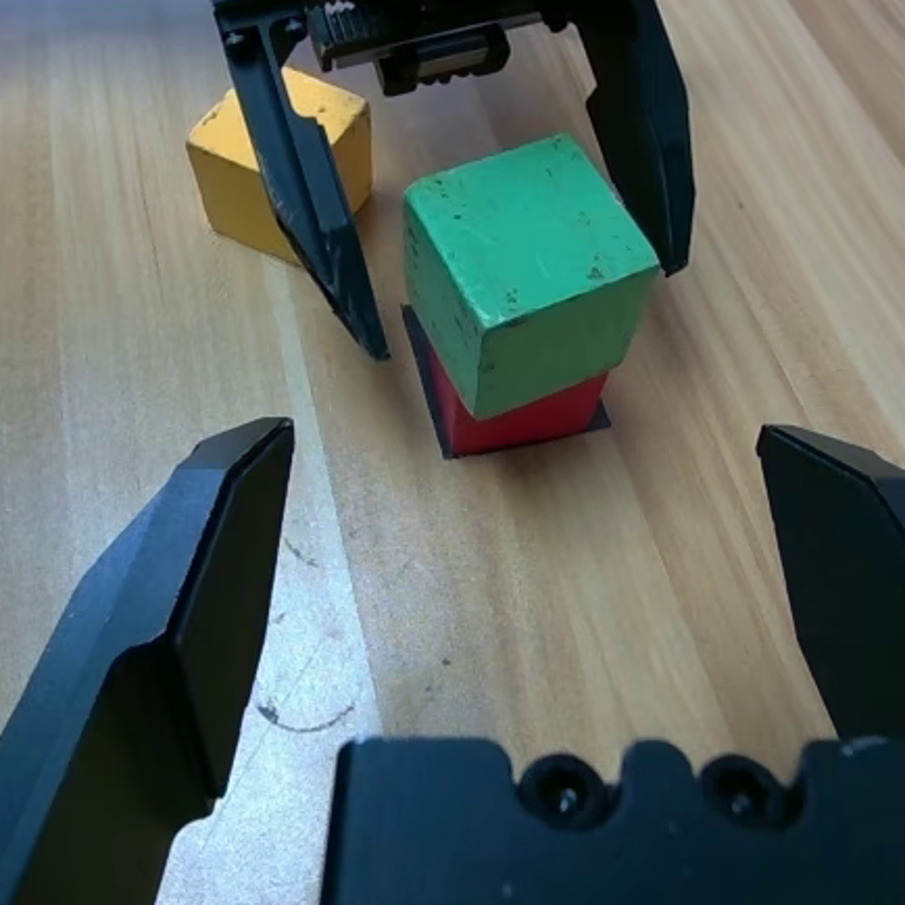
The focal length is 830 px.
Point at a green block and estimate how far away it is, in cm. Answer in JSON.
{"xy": [532, 270], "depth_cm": 16.2}
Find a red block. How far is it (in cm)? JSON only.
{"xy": [559, 416], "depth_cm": 22.0}
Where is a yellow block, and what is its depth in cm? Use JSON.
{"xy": [222, 151], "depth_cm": 22.9}
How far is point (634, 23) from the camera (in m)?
0.188
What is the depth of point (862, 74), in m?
0.312
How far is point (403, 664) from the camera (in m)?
0.202
